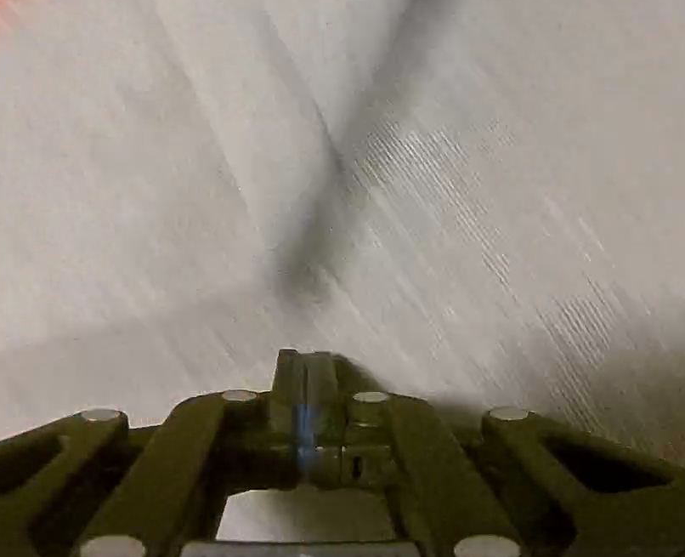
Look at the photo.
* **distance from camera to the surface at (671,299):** 5.7 inches
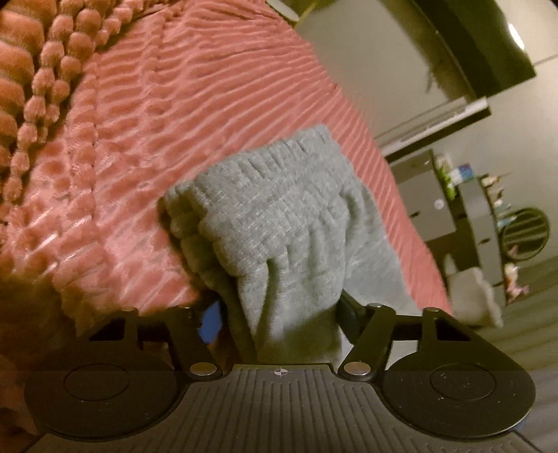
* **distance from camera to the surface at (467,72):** 40.4 inches
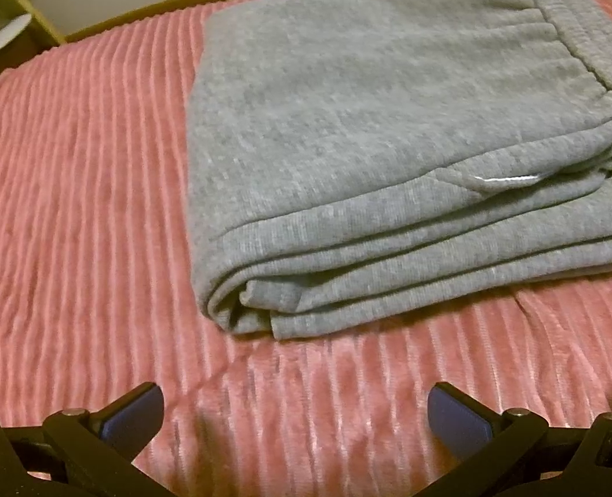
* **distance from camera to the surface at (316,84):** 8.0 inches
